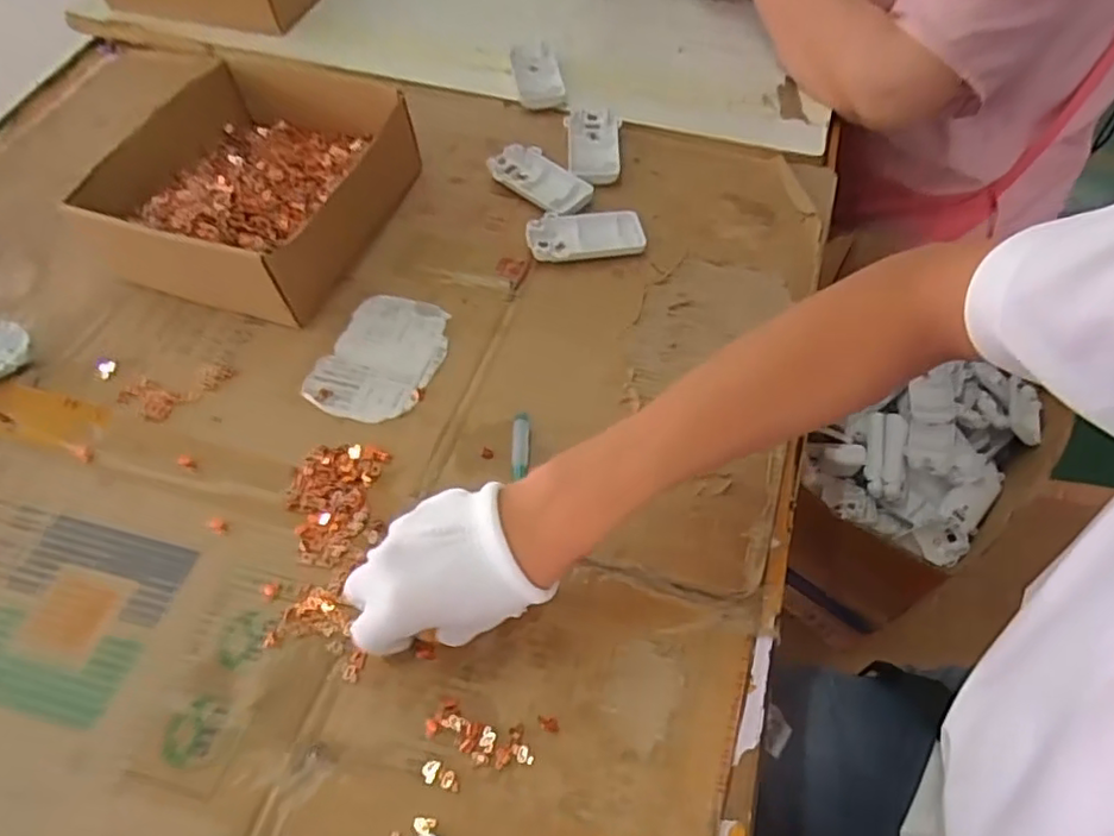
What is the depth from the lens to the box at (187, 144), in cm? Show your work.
Edge pixels: (353, 75), (153, 291)
Real size across the view ≈ 24.0 cm
Apparent size = √((353 - 153)² + (291 - 75)²) = 294 px
Focal length ≈ 710 px
Depth = focal length × real size / apparent size = 710 × 24.0 / 294 = 58.0 cm
